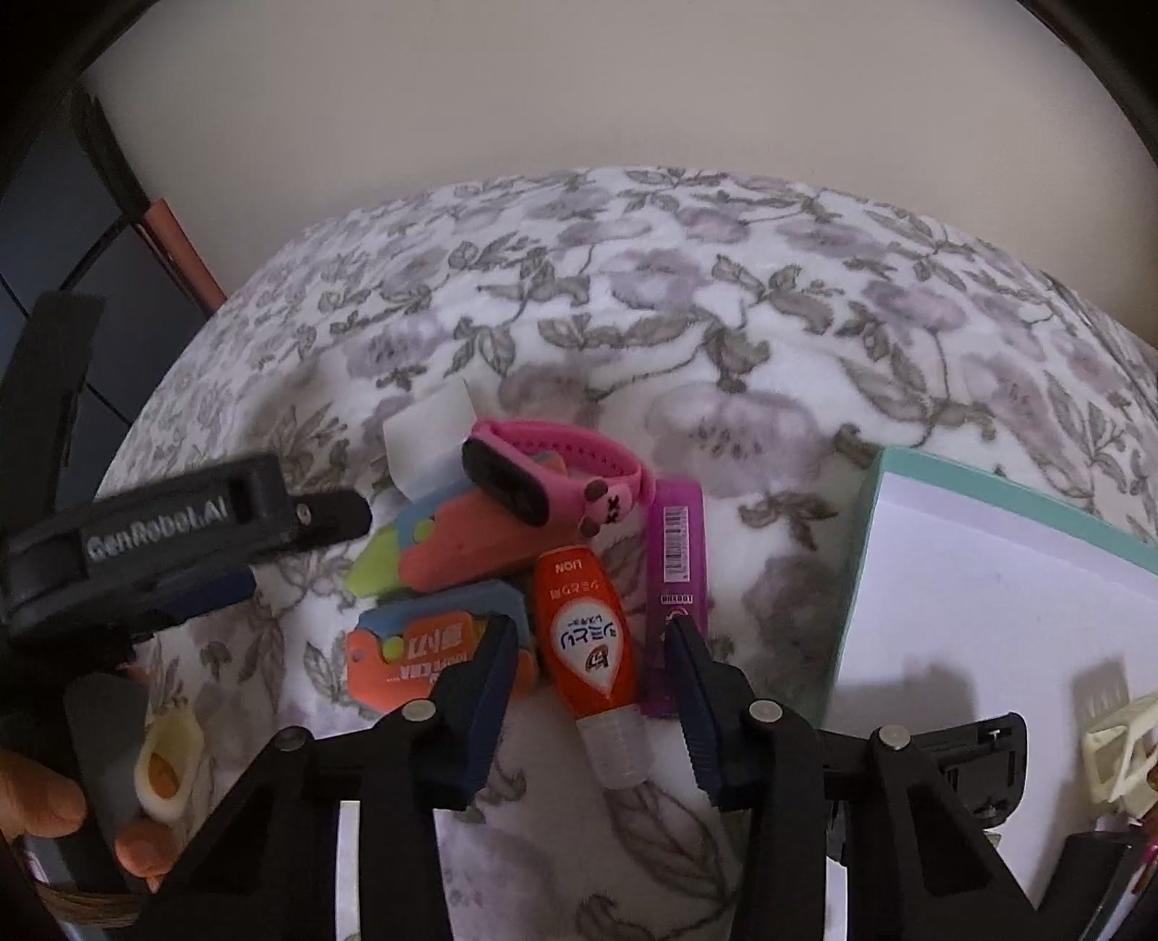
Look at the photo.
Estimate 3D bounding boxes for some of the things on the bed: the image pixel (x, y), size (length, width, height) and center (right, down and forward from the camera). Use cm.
red glue bottle: [585, 644]; [7.5, 2.6, 1.9]; [0.5, 6.0, 12.5] cm

